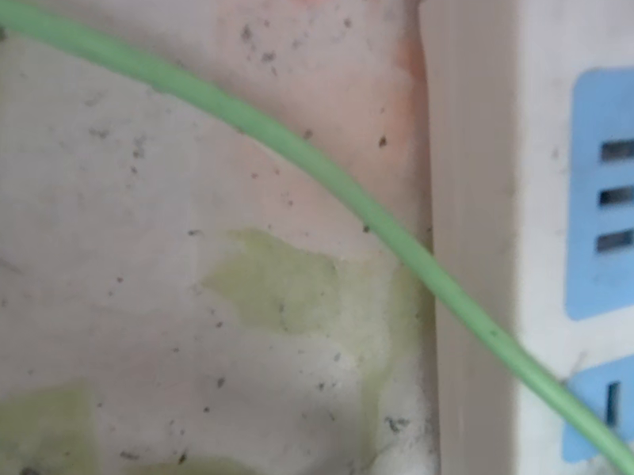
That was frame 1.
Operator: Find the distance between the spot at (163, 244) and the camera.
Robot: 8.8 cm
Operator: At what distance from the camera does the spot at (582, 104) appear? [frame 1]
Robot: 7.2 cm
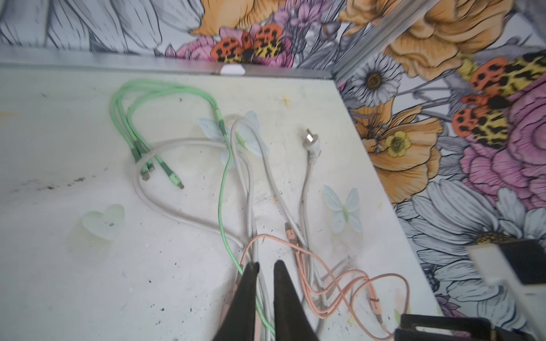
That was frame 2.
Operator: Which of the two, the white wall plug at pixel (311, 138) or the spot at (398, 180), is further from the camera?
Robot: The spot at (398, 180)
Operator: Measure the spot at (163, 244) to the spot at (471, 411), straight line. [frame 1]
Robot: 5.7 cm
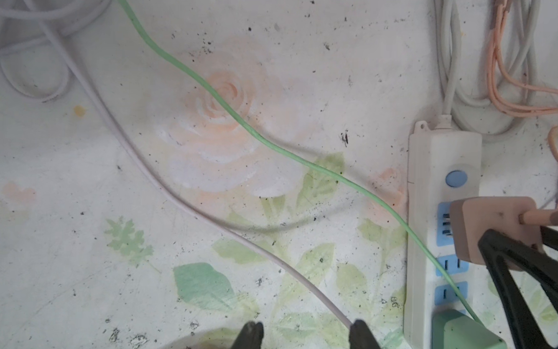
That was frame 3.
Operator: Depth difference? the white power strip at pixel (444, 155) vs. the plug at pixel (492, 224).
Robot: 3.8 cm
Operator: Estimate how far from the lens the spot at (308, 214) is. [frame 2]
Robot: 32.7 cm
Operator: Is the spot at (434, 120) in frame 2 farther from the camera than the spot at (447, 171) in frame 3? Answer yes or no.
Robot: Yes
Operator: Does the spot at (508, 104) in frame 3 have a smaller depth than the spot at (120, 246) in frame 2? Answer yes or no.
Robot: No
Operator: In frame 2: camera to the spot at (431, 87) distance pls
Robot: 42.2 cm
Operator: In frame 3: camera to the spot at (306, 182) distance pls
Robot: 22.1 cm
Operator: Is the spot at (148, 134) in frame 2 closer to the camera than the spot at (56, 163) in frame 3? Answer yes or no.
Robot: No
